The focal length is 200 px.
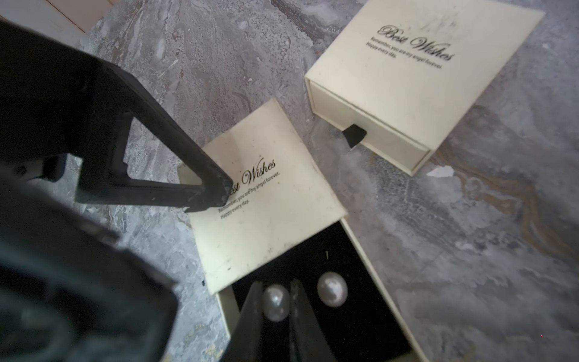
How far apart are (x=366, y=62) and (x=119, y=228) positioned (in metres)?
0.225

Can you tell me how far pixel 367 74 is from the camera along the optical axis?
109 mm

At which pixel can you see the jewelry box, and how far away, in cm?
[267,219], 10.2 cm

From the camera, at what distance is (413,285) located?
0.106 meters

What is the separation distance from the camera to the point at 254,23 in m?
0.204

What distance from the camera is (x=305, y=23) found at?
18.3cm

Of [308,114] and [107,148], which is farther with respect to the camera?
[308,114]

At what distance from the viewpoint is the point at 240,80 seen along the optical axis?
0.187 m

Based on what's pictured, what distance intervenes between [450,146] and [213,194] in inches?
5.42

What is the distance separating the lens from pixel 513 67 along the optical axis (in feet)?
0.394

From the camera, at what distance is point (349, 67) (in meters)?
0.114

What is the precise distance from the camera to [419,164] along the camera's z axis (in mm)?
106

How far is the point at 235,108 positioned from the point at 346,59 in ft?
0.326

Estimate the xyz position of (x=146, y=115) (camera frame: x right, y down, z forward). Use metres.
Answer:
(-0.060, -0.027, 0.093)

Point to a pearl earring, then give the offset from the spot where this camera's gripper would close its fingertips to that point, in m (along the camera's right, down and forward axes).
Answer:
(275, 302), offset (-0.002, 0.000, -0.007)

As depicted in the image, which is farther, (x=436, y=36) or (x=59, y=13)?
(x=59, y=13)

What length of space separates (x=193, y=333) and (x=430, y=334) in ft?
0.449

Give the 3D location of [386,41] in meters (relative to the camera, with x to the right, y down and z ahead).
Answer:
(0.060, -0.071, 0.111)

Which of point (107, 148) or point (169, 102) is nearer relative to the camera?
point (107, 148)
